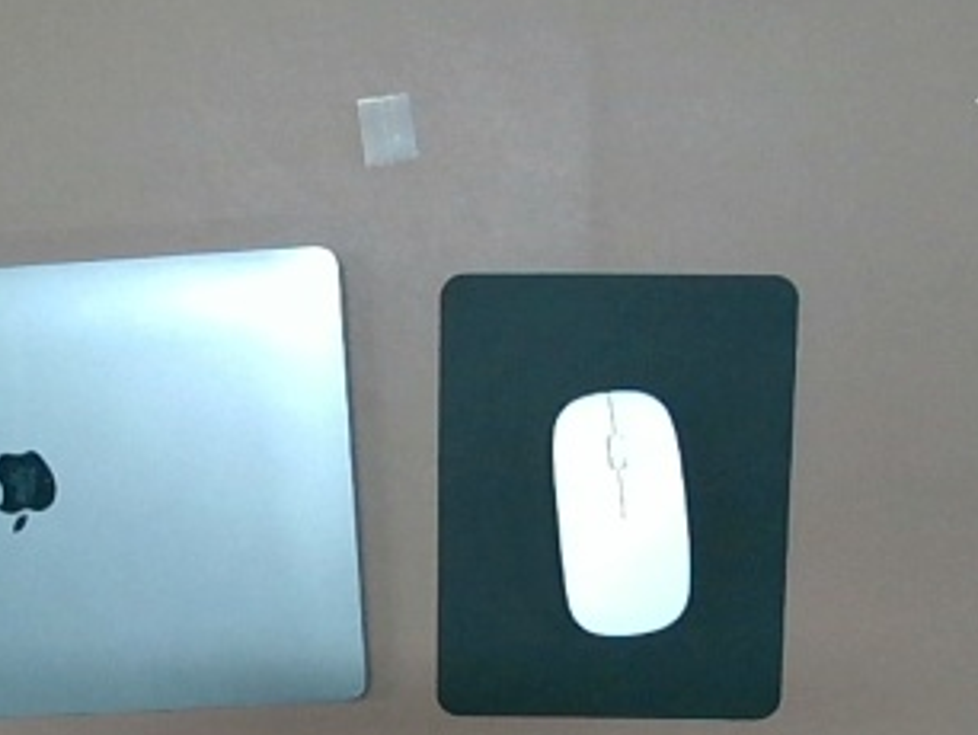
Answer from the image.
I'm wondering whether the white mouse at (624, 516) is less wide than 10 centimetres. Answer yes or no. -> yes
